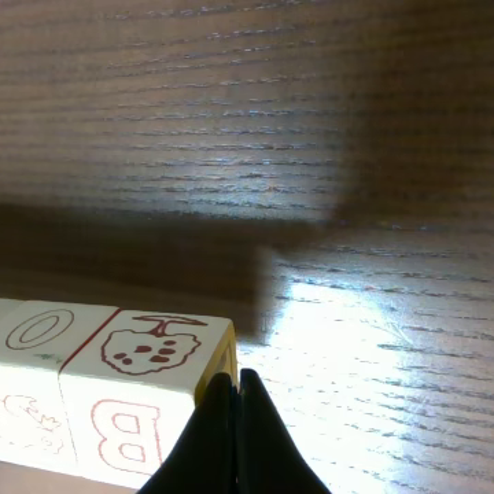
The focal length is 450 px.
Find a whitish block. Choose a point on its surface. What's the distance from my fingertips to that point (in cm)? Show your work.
Where the fingertips would meet: pixel (222, 408), depth ≈ 9.5 cm
Whitish block: pixel (6, 365), depth ≈ 9.6 cm
Ahead = object depth - fingertip depth = 9.6 - 9.5 = 0.1 cm
Right of the fingertips ≈ -4.7 cm
Down from the fingertips ≈ -0.9 cm
Straight-line distance = sqrt(ahead^2 + right^2 + down^2) = sqrt(0.1^2 + (-4.7)^2 + (-0.9)^2) = 4.8 cm
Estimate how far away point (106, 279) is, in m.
0.14
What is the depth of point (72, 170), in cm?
12.9
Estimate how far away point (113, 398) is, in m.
0.09
